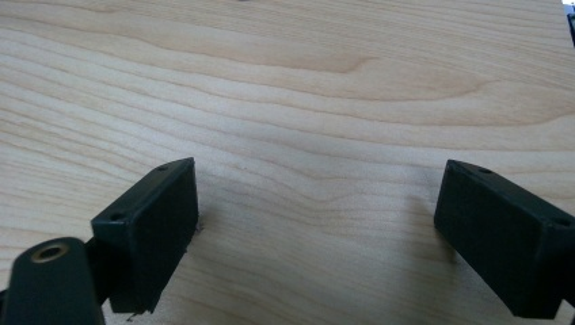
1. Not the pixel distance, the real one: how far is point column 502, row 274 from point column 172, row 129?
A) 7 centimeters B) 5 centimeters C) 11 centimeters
C
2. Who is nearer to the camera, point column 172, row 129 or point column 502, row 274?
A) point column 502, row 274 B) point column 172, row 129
A
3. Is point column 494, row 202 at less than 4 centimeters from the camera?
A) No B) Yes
A
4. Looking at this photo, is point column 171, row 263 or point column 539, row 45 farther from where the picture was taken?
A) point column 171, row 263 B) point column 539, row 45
B
